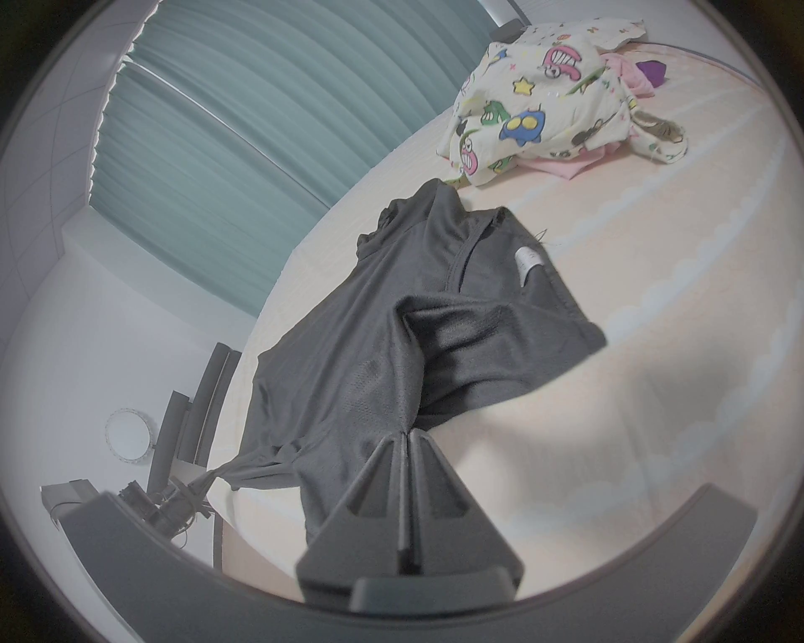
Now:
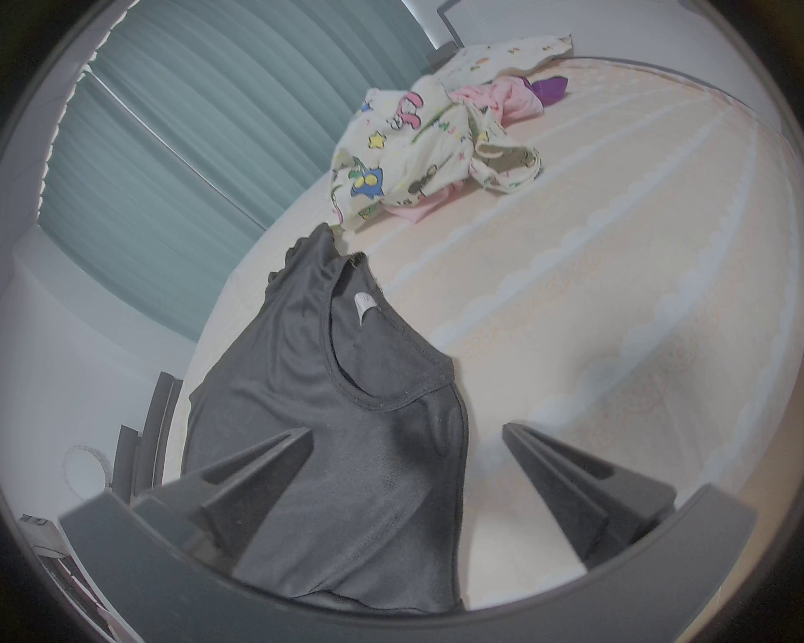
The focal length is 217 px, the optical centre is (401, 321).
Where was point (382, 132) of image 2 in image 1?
[532, 78]
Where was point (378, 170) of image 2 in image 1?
[539, 113]
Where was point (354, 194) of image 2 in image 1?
[504, 137]
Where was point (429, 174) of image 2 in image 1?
[596, 128]
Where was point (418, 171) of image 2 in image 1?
[587, 121]
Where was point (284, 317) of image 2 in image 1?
[390, 280]
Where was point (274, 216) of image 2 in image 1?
[339, 194]
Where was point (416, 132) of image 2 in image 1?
[577, 84]
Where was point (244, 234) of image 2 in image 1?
[308, 212]
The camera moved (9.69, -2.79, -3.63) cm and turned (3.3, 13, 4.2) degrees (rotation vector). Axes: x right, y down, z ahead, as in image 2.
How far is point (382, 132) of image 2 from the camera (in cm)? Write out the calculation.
Match in image 1: (532, 78)
Lens distortion: too large to triangulate
Estimated depth: about 18.8 cm
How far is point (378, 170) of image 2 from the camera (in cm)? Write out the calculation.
Match in image 1: (539, 113)
Lens distortion: too large to triangulate
Estimated depth: about 18.8 cm
